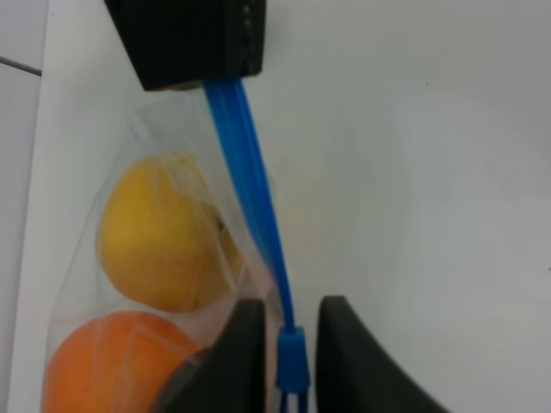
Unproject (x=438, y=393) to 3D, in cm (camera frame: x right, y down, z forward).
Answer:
(6.6, 7.7, 22.1)

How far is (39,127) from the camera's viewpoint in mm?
436

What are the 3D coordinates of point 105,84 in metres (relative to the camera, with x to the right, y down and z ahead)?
(-0.128, -0.092, 0.387)

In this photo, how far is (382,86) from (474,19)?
0.158ft

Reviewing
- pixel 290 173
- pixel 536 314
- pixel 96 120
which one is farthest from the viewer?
pixel 96 120

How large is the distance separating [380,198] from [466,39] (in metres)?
0.08

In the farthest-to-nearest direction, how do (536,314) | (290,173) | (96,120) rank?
(96,120), (290,173), (536,314)

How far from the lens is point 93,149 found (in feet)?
1.27

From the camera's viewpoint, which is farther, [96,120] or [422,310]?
[96,120]

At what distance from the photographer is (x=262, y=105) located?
0.971ft

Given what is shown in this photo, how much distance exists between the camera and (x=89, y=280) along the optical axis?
0.37m

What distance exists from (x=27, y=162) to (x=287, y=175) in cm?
26.8

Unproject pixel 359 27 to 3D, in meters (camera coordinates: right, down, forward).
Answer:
(0.040, -0.091, 0.264)

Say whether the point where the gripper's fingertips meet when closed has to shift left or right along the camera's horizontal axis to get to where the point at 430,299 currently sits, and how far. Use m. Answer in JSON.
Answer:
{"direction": "right", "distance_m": 0.062}

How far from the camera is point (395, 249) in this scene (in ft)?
0.79

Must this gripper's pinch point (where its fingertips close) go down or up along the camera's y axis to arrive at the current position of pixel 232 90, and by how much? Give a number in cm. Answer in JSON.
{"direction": "up", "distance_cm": 5.5}

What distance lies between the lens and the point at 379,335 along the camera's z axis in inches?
9.45

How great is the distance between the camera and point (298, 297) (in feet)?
0.88

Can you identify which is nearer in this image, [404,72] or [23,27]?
[404,72]

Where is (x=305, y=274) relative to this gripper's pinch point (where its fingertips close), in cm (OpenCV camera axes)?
(0.9, 0.3, 14.3)

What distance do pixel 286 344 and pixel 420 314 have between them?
0.431ft

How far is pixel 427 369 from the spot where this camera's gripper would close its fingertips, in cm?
12.4

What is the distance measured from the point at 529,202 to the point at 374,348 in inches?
5.62

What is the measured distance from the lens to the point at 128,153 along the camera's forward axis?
14.27 inches

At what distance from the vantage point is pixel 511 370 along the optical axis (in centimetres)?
20.5

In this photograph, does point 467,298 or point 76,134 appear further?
point 76,134

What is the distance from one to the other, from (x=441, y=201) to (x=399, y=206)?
0.02m
